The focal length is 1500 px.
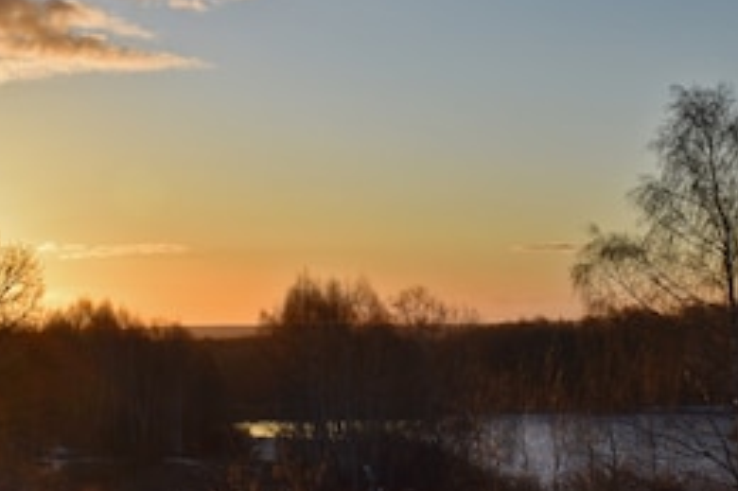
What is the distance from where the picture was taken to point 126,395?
6226 centimetres

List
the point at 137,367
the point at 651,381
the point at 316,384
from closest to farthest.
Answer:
the point at 651,381 < the point at 316,384 < the point at 137,367

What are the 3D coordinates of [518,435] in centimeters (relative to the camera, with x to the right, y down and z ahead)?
(323, 409, 3279)

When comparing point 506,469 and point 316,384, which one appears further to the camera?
point 316,384

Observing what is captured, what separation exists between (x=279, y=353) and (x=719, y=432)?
2885cm

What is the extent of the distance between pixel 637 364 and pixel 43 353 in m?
38.2

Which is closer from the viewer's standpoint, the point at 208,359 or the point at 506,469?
the point at 506,469

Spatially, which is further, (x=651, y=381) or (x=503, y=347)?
(x=503, y=347)

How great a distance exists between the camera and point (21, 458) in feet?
142

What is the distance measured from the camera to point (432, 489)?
39.9 meters

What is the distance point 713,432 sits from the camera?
87.0 ft

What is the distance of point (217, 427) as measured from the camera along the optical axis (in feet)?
206

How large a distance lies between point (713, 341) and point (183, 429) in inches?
1516

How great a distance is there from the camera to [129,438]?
61.2 metres

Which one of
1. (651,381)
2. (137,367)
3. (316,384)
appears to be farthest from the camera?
(137,367)

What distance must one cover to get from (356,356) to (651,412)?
2035 centimetres

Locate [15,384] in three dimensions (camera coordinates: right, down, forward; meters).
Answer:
(-13.27, 5.18, 57.88)

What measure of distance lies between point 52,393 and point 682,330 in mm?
40272

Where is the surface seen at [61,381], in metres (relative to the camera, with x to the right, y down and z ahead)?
(-12.64, 5.55, 63.15)

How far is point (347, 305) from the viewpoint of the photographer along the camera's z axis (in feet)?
181

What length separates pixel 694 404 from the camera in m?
27.4

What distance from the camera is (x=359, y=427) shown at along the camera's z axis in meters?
43.7

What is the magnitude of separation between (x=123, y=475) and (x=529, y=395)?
23.1 meters
